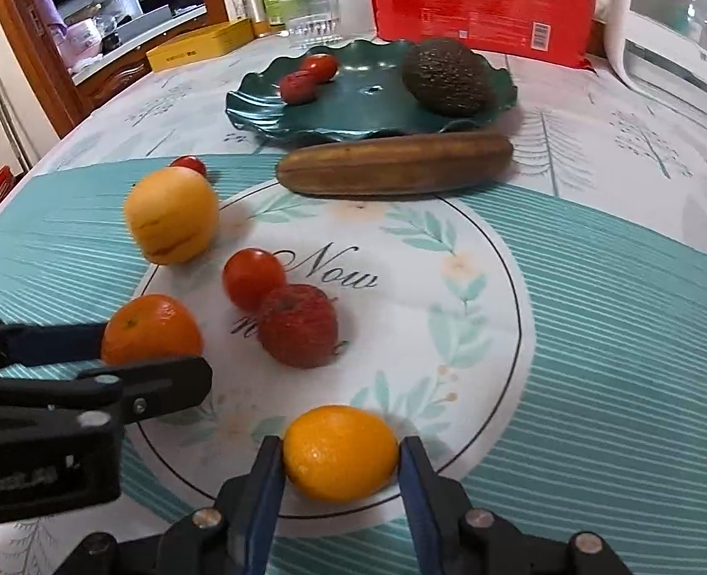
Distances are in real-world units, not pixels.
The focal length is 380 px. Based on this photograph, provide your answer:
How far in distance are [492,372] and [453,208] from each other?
0.099 m

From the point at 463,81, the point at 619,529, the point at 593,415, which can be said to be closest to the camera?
the point at 619,529

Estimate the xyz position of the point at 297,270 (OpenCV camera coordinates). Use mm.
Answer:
(-27, -8, 183)

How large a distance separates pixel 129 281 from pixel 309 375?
0.434 feet

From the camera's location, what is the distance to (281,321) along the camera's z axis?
0.447 feet

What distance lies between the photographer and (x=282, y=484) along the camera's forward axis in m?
0.101

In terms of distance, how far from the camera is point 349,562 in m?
0.101

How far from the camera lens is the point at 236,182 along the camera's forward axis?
0.241m

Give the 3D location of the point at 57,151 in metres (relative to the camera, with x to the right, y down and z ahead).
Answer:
(-0.432, -0.226, 0.408)

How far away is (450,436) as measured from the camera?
0.126m

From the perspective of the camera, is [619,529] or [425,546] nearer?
[425,546]

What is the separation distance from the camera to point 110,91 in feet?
3.664

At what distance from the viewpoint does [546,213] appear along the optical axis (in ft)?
0.642

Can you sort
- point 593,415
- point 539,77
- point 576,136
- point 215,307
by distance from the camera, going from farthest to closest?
point 539,77 > point 576,136 > point 215,307 > point 593,415

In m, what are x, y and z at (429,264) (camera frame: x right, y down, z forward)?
(0.036, -0.011, 0.177)

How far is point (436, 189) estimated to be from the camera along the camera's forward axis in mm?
199

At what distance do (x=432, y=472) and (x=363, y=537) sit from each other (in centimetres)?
4.3

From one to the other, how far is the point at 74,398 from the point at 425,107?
28.5 cm

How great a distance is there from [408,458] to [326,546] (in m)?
0.046

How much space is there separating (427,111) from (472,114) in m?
0.036

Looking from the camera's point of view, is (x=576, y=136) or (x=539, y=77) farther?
(x=539, y=77)

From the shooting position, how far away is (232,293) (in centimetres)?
15.8
